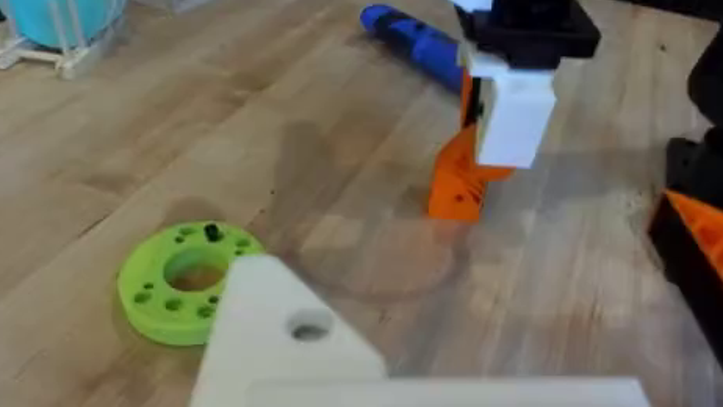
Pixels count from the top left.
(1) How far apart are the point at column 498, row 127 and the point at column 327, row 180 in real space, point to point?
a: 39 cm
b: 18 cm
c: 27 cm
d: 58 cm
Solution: b
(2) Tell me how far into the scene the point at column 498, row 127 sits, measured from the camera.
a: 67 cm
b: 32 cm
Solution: b
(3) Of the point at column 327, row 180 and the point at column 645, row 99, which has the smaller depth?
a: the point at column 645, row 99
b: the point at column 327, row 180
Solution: b
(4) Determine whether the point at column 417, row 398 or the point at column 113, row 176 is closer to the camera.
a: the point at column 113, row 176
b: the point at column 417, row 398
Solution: b
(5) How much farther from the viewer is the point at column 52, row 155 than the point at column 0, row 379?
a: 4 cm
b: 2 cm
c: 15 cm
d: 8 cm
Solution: c
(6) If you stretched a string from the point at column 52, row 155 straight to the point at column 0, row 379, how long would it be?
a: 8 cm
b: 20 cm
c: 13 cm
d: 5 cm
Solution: b
